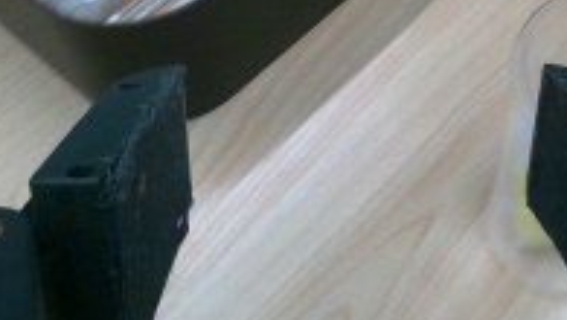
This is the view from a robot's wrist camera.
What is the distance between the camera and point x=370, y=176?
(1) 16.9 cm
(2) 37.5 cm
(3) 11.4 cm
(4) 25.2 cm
4

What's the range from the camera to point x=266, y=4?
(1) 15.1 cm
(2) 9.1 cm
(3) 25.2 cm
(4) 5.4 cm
3

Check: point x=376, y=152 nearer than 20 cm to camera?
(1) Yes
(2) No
2

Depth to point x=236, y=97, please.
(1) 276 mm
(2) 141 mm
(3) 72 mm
1

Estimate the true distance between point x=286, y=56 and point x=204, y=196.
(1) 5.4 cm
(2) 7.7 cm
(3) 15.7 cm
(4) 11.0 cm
2

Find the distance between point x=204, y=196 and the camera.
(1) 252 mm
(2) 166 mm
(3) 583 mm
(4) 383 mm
1

